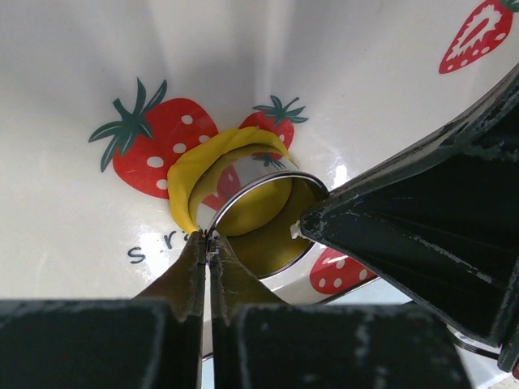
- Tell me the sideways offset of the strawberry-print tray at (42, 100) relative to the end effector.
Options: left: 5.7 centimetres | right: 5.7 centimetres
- left: 5.7 centimetres
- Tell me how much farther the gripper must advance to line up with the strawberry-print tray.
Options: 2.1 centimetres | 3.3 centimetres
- 2.1 centimetres
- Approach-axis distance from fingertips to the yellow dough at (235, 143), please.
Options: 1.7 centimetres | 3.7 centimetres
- 3.7 centimetres
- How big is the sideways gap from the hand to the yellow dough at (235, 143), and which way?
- Right: 1.2 centimetres.
